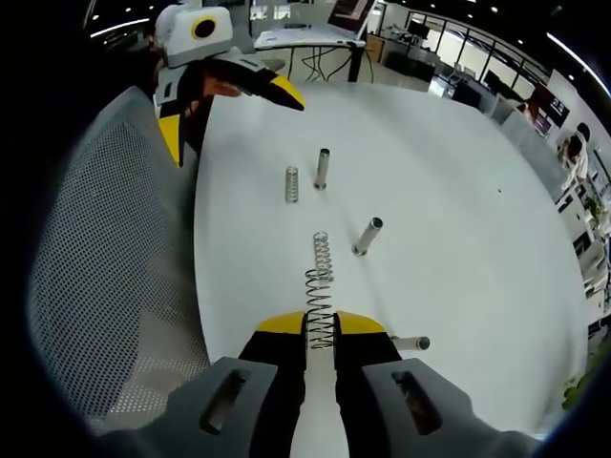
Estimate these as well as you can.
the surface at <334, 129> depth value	34.6 cm
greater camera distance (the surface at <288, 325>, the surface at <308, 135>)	the surface at <308, 135>
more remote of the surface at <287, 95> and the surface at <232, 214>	the surface at <232, 214>
